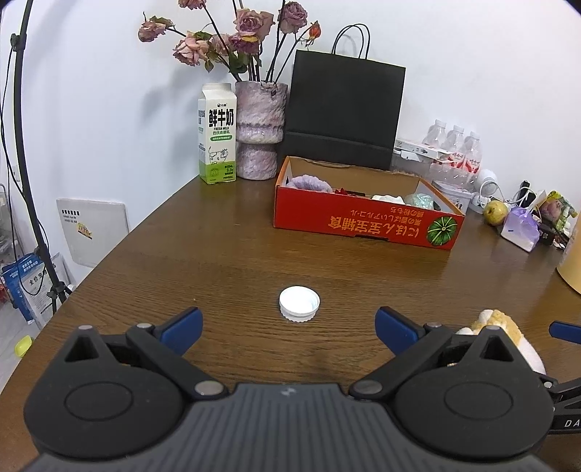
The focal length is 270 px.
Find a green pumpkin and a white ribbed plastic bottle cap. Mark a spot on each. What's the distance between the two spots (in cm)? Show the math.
Green pumpkin: pixel (442, 230), depth ~ 40.4 cm
White ribbed plastic bottle cap: pixel (299, 302), depth ~ 26.4 cm
Difference across the image ~ 26.1 cm
Depth difference = 40.4 - 26.4 = 14.0 cm
Total distance = sqrt(difference across the image**2 + depth difference**2) = sqrt(26.1**2 + 14.0**2) = 29.6 cm
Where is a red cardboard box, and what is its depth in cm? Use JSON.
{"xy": [303, 210], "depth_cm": 40.8}
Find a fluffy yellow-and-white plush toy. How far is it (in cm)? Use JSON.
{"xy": [489, 317], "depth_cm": 20.3}
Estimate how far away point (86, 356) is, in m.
0.072
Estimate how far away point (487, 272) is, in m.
0.373
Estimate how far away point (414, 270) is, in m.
0.360
